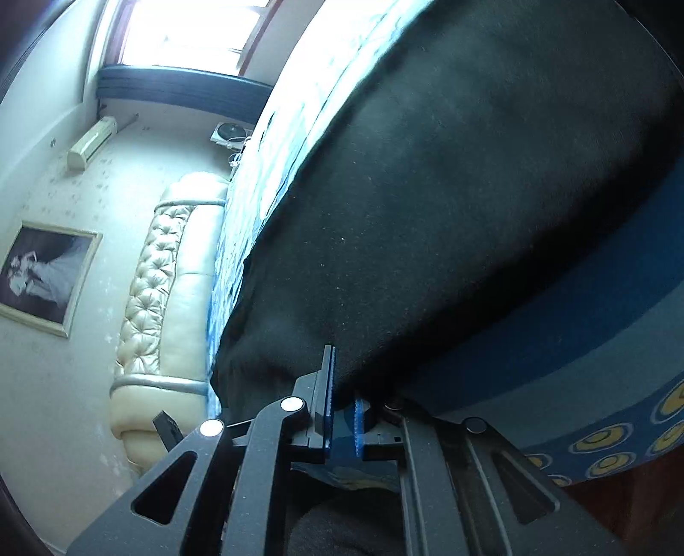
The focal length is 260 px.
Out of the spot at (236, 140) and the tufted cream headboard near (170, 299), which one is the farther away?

The spot at (236, 140).

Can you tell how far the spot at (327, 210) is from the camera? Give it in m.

0.151 m.

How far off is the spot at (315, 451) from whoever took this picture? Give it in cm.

6.4 cm.

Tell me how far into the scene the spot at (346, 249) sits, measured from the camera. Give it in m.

0.131 m.

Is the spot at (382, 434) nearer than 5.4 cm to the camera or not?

No.

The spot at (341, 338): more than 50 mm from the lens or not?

Yes.

